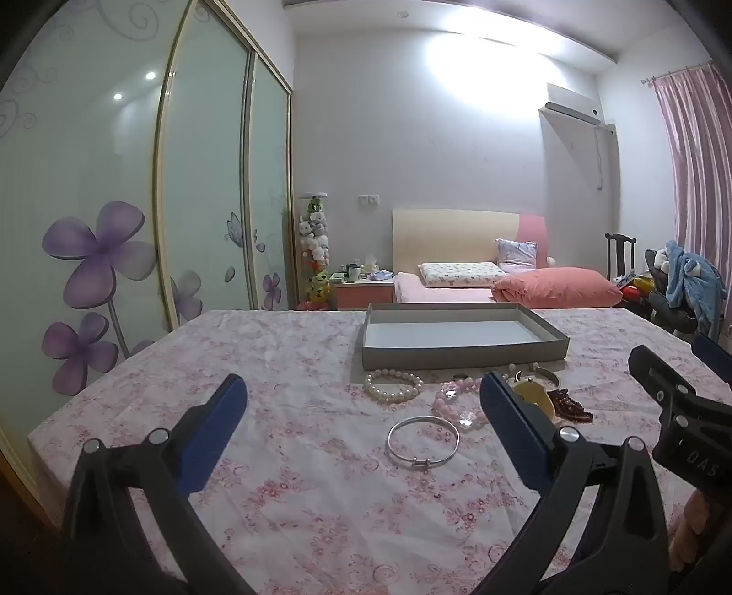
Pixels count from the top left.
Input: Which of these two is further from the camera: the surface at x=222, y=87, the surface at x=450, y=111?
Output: The surface at x=450, y=111
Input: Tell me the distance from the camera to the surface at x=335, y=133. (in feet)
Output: About 7.3 ft
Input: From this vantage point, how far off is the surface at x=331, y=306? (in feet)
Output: About 7.6 ft
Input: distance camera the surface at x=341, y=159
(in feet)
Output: About 7.4 ft
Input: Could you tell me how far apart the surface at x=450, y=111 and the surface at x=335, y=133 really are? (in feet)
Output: About 3.6 ft
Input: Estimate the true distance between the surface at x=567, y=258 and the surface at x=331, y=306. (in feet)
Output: About 7.9 ft
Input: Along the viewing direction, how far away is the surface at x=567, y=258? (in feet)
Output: About 7.6 ft
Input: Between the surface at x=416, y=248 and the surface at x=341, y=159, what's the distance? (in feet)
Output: About 3.4 ft
